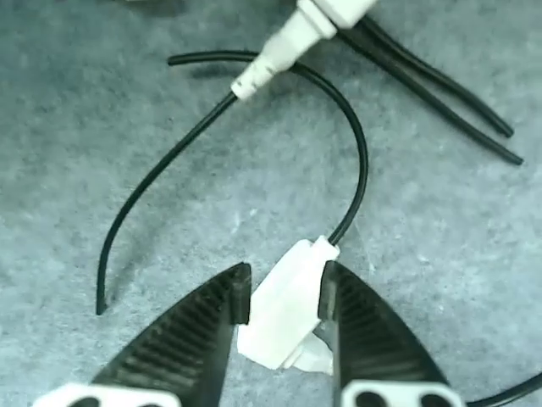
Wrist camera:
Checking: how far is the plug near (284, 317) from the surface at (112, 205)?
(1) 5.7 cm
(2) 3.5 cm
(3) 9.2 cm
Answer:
(3)
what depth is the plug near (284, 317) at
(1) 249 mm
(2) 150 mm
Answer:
(2)
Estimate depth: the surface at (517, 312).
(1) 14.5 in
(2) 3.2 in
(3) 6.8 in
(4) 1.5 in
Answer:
(3)
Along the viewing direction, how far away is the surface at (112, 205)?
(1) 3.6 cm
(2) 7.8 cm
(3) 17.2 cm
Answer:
(3)
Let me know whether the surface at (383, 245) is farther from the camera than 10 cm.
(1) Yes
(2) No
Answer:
(1)
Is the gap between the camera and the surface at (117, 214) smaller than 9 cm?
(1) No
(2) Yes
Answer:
(1)
